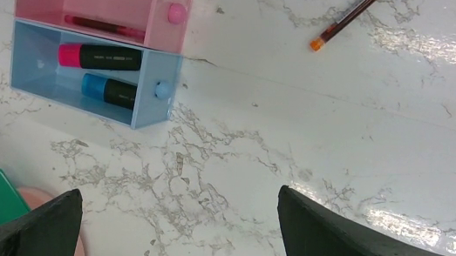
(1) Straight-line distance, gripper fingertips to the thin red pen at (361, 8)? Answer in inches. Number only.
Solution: 10.2
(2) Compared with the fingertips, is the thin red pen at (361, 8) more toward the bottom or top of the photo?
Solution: top
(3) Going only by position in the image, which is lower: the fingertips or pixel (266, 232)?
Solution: pixel (266, 232)
